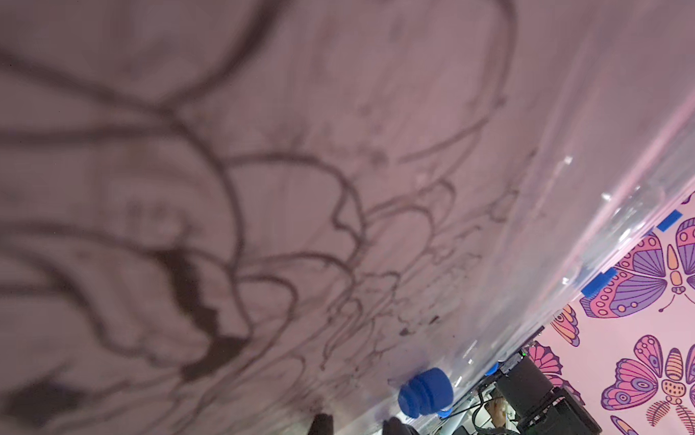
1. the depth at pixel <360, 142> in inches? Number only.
1.3
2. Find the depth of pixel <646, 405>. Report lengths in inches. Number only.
23.4
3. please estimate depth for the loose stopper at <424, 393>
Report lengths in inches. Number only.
5.2
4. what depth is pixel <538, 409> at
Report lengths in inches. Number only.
16.9
